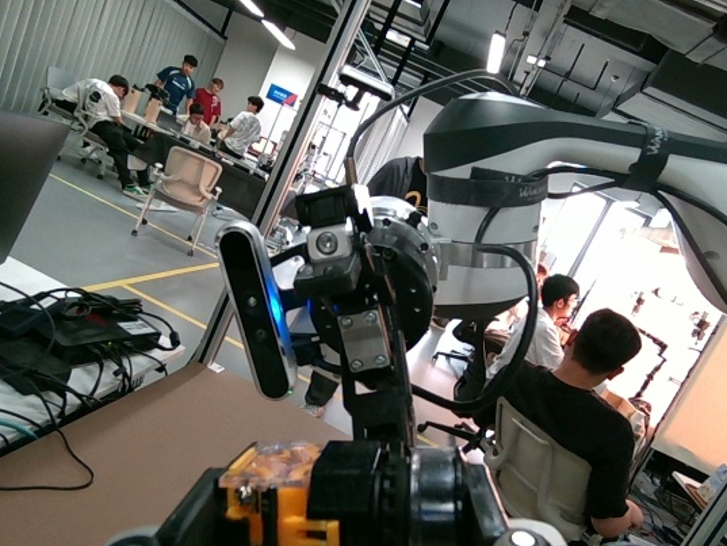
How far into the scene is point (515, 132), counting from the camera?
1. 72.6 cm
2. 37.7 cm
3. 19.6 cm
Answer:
2
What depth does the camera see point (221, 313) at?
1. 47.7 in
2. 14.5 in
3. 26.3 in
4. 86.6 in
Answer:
1
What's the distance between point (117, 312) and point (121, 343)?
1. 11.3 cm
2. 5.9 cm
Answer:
1
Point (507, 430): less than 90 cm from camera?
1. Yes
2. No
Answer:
2
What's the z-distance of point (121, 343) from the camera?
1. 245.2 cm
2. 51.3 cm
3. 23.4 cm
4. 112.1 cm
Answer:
4
